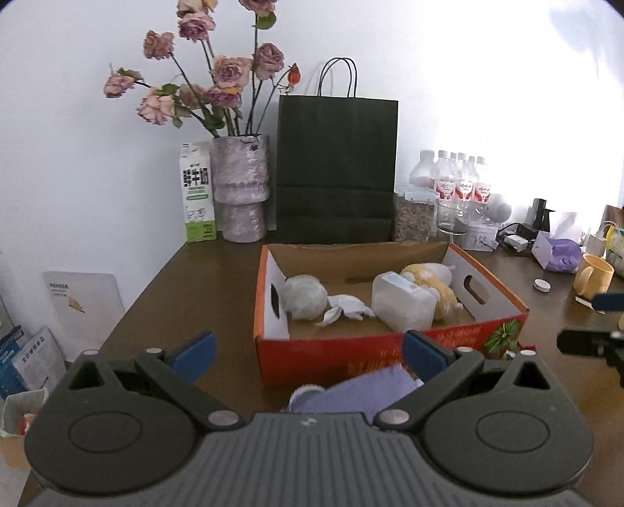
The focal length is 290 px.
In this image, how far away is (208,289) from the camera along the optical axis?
47.1 cm

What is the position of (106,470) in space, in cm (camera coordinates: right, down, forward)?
(-3.8, 4.0, 3.3)

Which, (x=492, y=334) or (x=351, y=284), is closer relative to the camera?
(x=492, y=334)

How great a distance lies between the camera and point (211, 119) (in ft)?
1.721

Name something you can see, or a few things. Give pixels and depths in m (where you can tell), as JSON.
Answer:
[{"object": "plush toy", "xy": [433, 283]}, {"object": "brown desk", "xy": [203, 281], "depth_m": 0.492}, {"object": "clear plastic container", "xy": [402, 306]}, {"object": "purple cloth", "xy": [359, 394], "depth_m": 0.231}, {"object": "red cardboard box", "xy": [390, 351], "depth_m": 0.271}]

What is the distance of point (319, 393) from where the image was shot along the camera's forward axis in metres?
0.237

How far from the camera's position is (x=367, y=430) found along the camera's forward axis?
0.177 ft

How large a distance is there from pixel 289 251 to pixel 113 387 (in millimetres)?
404

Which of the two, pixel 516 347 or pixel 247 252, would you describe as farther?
pixel 247 252

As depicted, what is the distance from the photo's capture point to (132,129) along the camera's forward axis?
2.056 feet

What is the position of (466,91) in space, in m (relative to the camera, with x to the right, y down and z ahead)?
(0.415, -0.447, 0.593)

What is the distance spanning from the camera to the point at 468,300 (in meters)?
0.406

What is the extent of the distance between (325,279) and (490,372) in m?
0.413

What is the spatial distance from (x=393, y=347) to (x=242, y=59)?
0.512 m

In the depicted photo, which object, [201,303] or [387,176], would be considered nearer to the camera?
[201,303]

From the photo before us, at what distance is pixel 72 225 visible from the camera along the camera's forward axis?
2.399 ft

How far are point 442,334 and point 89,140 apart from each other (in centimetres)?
96.5

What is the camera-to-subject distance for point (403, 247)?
1.559 ft
